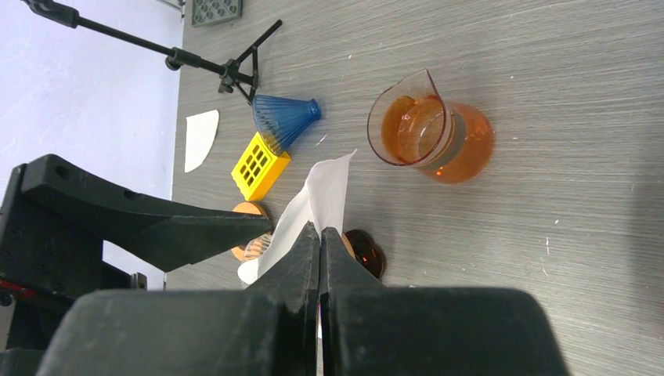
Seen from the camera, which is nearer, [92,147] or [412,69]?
[412,69]

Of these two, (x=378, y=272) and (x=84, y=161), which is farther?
(x=84, y=161)

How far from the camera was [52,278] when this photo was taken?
0.14m

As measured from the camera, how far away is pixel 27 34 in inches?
23.77

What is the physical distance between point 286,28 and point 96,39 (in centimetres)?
42.9

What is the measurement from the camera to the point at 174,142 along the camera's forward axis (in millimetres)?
768

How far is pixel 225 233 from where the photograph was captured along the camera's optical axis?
0.21 meters

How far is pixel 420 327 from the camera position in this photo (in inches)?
1.26

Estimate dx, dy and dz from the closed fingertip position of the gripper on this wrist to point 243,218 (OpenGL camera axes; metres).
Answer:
(-0.049, 0.002, -0.060)

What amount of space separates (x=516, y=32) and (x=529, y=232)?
0.678ft

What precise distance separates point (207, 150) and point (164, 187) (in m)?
0.20

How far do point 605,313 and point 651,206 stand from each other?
101 millimetres

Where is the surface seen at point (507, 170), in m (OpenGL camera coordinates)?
(0.187, 0.023, -0.351)

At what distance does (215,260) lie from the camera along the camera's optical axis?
65.6cm

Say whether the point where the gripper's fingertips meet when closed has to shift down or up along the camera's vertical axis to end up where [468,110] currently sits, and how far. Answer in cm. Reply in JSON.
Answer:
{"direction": "up", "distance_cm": 10.0}

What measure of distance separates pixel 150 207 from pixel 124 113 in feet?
2.24

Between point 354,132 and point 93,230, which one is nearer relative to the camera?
point 93,230

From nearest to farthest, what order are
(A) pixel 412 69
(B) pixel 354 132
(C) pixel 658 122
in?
(C) pixel 658 122 → (A) pixel 412 69 → (B) pixel 354 132

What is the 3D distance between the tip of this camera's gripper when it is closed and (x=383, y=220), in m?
0.30

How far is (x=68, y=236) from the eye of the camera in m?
0.16

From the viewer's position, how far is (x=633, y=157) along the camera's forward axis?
0.29 metres

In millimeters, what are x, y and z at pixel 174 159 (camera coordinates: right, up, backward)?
(-348, 74, -764)

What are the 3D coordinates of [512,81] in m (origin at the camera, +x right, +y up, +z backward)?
(0.193, 0.115, -0.350)

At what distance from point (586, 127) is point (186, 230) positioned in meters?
0.35

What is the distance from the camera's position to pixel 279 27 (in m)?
0.56

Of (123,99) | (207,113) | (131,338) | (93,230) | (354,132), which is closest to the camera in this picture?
(131,338)

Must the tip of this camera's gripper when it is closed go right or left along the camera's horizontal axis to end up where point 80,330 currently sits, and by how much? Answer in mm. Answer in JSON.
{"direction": "left", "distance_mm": 20}
